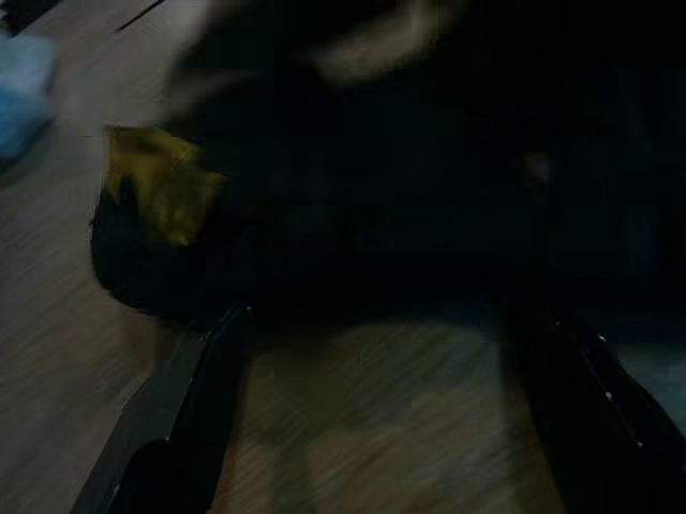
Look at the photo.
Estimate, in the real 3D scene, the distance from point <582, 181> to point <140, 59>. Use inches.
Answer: 11.2 inches.
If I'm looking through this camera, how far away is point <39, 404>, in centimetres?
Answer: 16.6 centimetres.
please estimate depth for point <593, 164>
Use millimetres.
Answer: 99 millimetres.
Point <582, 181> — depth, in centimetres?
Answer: 9.9 centimetres.
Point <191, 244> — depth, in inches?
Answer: 4.6 inches.
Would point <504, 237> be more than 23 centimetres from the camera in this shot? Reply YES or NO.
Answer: NO.
